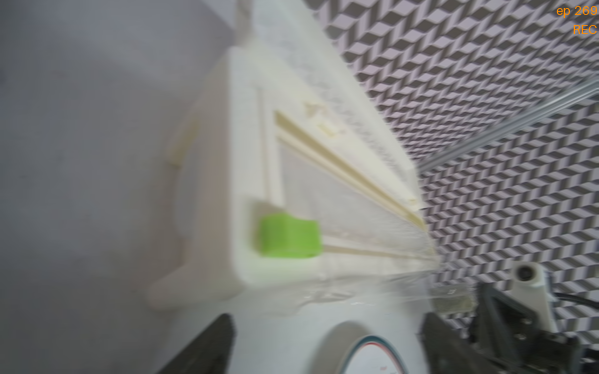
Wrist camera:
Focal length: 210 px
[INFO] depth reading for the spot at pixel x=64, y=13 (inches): 5
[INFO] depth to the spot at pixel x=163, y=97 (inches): 6
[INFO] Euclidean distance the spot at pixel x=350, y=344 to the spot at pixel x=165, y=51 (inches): 12
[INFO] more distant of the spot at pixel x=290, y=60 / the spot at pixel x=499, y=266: spot at pixel x=499, y=266
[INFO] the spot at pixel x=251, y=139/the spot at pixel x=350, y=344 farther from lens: spot at pixel x=350, y=344
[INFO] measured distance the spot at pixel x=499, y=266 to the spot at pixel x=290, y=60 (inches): 32
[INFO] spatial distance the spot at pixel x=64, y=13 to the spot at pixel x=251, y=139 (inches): 6
